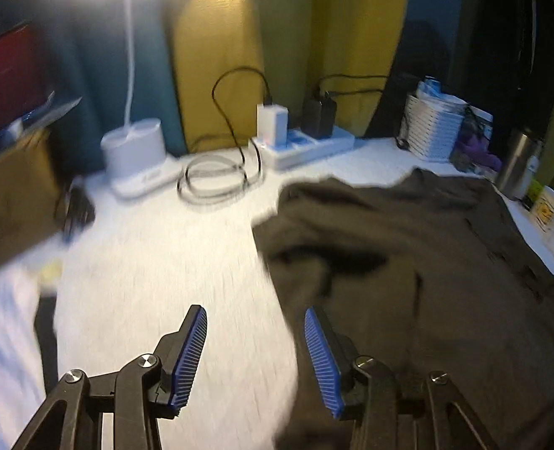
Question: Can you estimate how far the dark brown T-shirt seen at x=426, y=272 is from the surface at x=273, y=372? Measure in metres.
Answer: Best guess: 0.183m.

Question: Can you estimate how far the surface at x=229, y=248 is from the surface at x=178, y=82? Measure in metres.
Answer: Best guess: 0.247m.

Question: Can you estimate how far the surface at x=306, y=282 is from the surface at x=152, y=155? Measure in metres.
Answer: Best guess: 0.275m.

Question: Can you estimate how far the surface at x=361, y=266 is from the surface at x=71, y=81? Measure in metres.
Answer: Best guess: 0.405m.

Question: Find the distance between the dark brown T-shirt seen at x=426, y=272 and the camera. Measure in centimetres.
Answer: It's about 23.3cm away.

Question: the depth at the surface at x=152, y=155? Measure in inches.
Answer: I'd say 12.7in.

